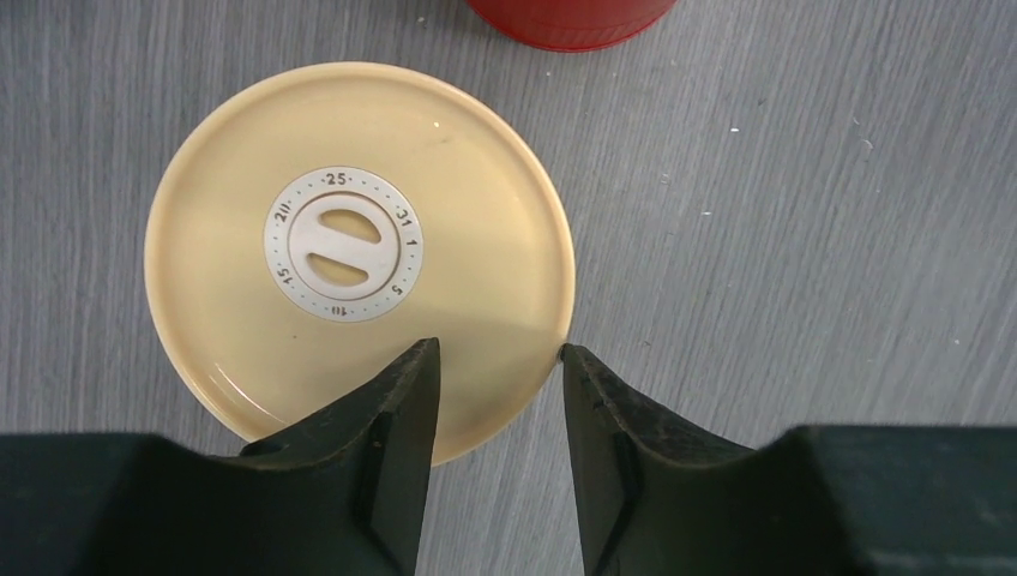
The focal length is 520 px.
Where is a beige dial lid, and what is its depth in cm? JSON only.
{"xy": [357, 227], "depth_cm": 14.4}
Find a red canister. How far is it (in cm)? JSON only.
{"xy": [555, 24], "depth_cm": 17.2}
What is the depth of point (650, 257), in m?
0.219
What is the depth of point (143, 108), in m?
0.202
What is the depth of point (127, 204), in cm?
20.9
